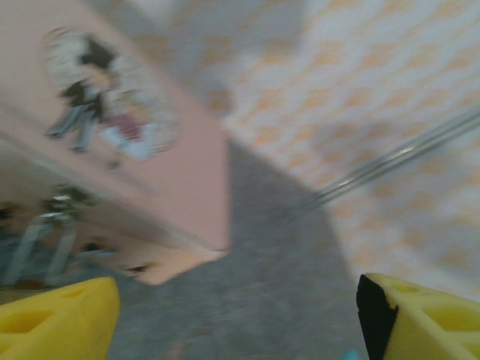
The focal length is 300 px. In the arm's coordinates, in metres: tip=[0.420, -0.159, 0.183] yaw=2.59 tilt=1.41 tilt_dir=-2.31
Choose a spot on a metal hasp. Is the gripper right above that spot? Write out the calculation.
Metal hasp: at (69, 200)
Spot straight below the gripper: (92, 353)
Offset right in the image ≈ -0.040 m
Offset up in the image ≈ 0.074 m
Image right, in the arm's axes = (cos(yaw), sin(yaw)) = (cos(2.59), sin(2.59)) = (-0.852, 0.524)
Image up, in the arm's axes = (-sin(yaw), cos(yaw)) = (-0.524, -0.852)
Move = offset right · image right + offset up · image up = -0.040 · (-0.852, 0.524) + 0.074 · (-0.524, -0.852) = (-0.005, -0.084) m
New position = tip + move = (0.420, -0.159) + (-0.005, -0.084) = (0.415, -0.243) m
Length of the move = √((-0.005)² + (-0.084)²) = 0.084 m
Lined up (within 0.02 m)? 0.084 ≥ 0.02, so no
